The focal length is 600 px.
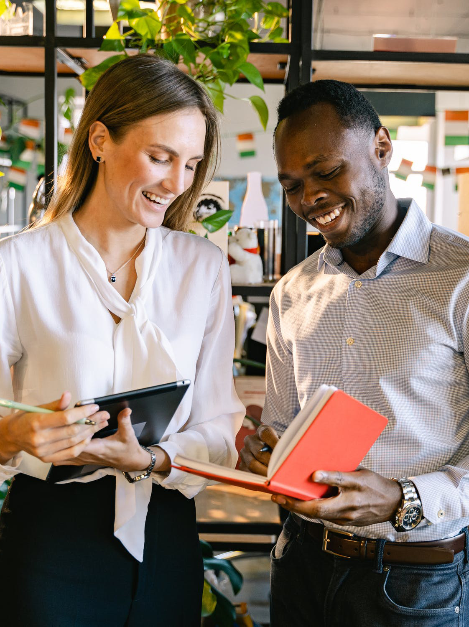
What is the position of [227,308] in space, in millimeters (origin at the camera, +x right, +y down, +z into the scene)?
(-16, -12, 1424)

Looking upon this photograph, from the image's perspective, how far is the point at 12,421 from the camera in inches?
42.6

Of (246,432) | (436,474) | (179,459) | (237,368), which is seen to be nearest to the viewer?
(179,459)

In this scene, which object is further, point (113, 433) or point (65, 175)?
point (65, 175)

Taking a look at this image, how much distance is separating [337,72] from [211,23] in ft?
1.69

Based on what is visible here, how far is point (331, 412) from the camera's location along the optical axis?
901 millimetres

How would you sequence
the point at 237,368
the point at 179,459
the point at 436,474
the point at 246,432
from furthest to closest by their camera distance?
the point at 237,368
the point at 246,432
the point at 436,474
the point at 179,459

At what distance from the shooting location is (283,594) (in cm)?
140

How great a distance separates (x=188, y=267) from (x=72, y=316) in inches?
11.6

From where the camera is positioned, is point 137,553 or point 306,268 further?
point 306,268

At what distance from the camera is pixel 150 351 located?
127 cm

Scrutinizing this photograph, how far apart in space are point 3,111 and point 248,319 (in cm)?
215

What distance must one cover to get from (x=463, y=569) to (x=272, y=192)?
114 inches

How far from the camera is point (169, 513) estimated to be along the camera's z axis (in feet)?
4.29

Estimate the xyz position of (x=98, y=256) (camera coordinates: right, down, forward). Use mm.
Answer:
(-295, -123, 1306)

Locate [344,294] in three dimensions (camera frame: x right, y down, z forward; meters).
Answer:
(0.25, -0.04, 1.38)

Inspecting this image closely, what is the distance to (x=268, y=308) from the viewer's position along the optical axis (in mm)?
2838

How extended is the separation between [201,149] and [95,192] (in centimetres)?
26

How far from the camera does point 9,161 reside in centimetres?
385

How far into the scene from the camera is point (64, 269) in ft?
4.23

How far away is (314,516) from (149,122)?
33.2 inches

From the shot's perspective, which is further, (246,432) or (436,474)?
(246,432)

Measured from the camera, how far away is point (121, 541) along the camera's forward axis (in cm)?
121
